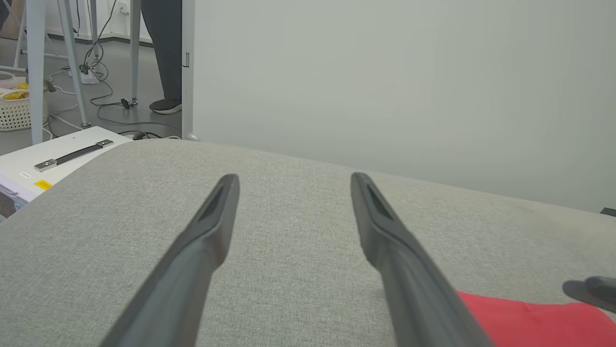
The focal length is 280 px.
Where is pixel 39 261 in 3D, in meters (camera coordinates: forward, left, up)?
(0.218, 0.232, -0.077)

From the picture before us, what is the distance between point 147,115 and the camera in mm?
1325

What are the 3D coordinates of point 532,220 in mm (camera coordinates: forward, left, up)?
(447, -339, -70)

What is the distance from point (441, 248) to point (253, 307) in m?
0.227

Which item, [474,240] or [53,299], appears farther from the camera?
[474,240]

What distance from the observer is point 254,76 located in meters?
0.602

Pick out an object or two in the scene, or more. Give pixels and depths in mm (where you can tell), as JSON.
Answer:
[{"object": "laundry basket", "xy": [8, 103], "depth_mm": 890}, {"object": "garment", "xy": [549, 335]}]

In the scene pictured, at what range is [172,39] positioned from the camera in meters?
1.081

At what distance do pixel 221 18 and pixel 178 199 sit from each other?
0.422 metres

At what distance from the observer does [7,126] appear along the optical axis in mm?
924

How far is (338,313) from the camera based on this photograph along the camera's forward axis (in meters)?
0.240

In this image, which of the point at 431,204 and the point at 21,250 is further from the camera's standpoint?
the point at 431,204

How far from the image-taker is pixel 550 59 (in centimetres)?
55.1

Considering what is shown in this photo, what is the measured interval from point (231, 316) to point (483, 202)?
422mm

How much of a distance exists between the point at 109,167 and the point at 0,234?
0.466 feet

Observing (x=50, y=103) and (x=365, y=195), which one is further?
(x=50, y=103)

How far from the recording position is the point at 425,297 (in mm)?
66

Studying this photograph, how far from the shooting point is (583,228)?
0.460 meters
